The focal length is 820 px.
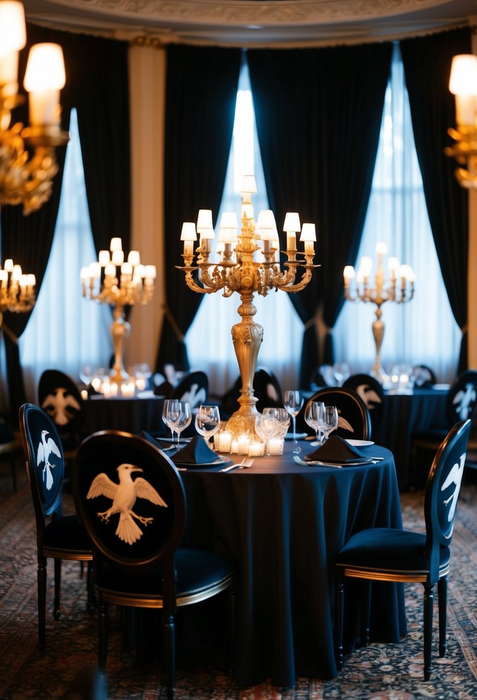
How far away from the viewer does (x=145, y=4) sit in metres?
8.74

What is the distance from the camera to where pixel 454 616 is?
164 inches

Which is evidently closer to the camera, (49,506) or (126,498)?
(126,498)

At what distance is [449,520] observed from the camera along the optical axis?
3.48 meters

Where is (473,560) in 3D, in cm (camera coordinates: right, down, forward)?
(147, 131, 515)

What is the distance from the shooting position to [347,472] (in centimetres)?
343

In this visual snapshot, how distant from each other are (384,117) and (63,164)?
3.57 meters

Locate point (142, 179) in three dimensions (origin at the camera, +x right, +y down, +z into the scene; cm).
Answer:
(-107, -190, 921)

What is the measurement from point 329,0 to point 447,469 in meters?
6.84

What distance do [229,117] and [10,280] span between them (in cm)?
302

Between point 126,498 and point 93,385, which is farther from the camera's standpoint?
point 93,385

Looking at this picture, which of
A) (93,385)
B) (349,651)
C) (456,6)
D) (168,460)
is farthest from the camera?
(456,6)

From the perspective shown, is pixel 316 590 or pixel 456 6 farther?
pixel 456 6

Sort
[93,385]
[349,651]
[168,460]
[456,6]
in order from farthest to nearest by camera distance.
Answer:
1. [456,6]
2. [93,385]
3. [349,651]
4. [168,460]

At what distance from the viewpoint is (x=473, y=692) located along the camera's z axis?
3.27 m

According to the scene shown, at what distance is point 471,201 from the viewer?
29.0 feet

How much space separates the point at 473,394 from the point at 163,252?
3958 mm

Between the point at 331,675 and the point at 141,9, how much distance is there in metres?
7.43

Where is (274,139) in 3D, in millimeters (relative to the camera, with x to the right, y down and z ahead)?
(398, -2351, 9180)

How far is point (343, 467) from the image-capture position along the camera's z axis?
11.3ft

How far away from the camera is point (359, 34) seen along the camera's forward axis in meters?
9.18

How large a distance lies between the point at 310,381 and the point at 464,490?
2257 mm

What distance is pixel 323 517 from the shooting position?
3387mm
